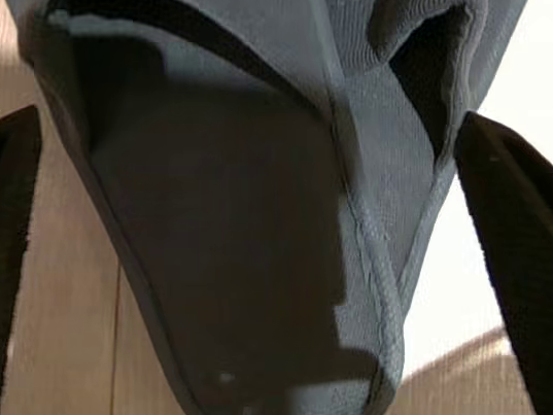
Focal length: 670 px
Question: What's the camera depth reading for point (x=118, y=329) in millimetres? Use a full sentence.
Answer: The depth of point (x=118, y=329) is 237 mm.

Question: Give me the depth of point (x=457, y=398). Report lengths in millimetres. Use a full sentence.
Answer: The z-distance from the camera to point (x=457, y=398) is 253 mm.

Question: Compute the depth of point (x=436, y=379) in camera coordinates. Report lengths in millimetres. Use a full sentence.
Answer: Point (x=436, y=379) lies at roughly 252 mm from the camera.

